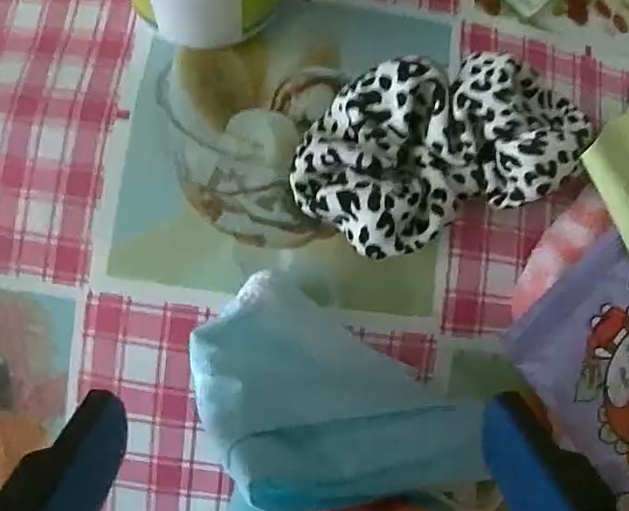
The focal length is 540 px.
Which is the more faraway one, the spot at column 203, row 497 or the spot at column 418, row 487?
The spot at column 203, row 497 is the farther one.
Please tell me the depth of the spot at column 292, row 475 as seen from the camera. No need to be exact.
The depth is 5 inches.
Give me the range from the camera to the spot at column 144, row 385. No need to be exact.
It's about 7 inches away.
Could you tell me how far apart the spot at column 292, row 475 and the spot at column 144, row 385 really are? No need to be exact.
Straight line: 3 inches.
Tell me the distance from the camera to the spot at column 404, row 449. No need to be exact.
Roughly 5 inches from the viewpoint.
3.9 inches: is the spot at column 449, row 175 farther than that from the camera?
Yes.
